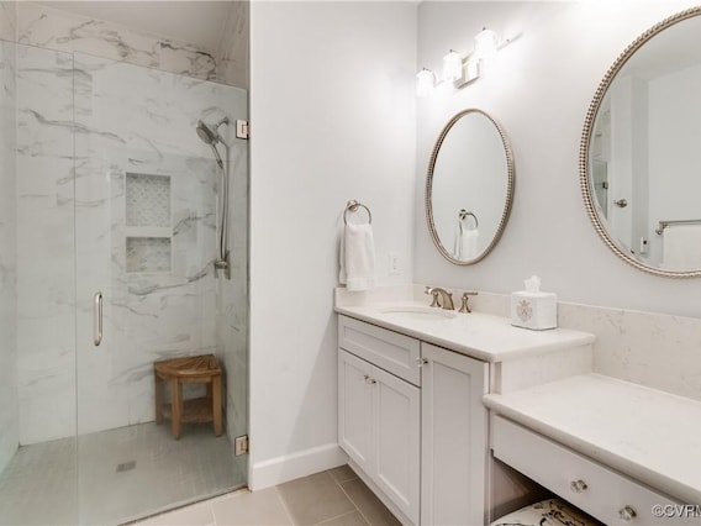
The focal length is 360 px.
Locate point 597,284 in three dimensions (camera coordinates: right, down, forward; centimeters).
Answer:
(90, 8, 136)

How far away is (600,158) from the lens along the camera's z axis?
1.34m

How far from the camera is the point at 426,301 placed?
2.13 m

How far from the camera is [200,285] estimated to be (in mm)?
1857

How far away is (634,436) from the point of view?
0.86 meters

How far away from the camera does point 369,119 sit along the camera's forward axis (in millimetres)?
2074

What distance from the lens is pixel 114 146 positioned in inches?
64.6

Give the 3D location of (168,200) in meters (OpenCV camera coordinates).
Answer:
(-0.92, -0.31, 1.76)

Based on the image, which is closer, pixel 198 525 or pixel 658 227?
pixel 658 227

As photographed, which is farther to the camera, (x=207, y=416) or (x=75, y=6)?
(x=75, y=6)

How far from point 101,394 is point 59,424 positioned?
22cm

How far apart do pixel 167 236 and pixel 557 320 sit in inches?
71.5

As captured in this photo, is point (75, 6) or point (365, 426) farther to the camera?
point (75, 6)

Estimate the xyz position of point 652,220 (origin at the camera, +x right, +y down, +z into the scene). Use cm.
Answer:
(97, -14, 121)

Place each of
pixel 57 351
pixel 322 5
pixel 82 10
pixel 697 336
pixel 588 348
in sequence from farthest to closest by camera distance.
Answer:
pixel 82 10 > pixel 322 5 > pixel 57 351 > pixel 588 348 > pixel 697 336

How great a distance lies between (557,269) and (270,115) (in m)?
1.50

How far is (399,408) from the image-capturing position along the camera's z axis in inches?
57.6

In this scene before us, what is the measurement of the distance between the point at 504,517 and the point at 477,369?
389 mm

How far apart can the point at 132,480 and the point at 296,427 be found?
0.81 m

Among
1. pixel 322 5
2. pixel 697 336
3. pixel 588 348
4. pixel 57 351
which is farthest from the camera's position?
pixel 322 5

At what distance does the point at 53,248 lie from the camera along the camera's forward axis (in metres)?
1.57

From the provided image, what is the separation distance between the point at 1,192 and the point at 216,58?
1792 mm

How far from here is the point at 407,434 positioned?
141 centimetres
